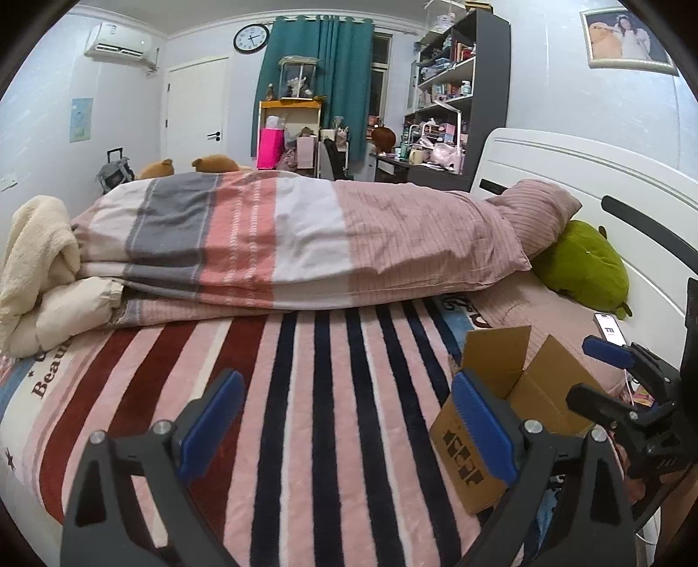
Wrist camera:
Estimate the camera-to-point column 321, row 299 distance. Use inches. 21.7
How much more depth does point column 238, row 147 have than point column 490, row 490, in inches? 89.4
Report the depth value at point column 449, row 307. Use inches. 25.4
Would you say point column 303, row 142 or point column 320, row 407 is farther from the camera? point column 303, row 142
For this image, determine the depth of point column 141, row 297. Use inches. 17.9
